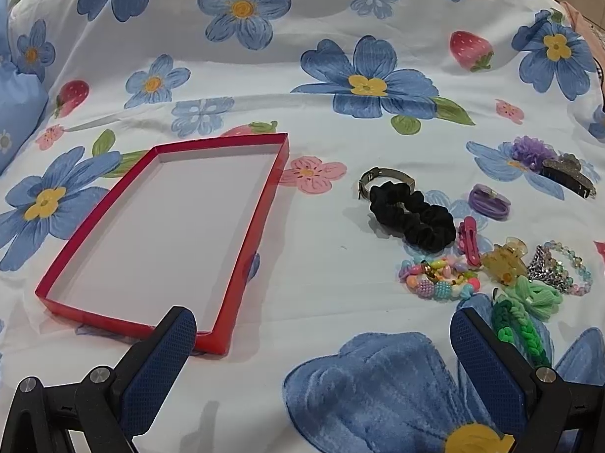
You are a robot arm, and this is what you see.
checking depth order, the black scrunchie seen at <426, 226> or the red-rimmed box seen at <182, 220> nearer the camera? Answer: The black scrunchie
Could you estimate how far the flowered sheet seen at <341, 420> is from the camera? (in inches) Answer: 6 inches
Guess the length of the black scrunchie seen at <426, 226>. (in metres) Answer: 0.09 metres
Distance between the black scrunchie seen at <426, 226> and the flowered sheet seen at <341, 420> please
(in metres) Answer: 0.18 metres
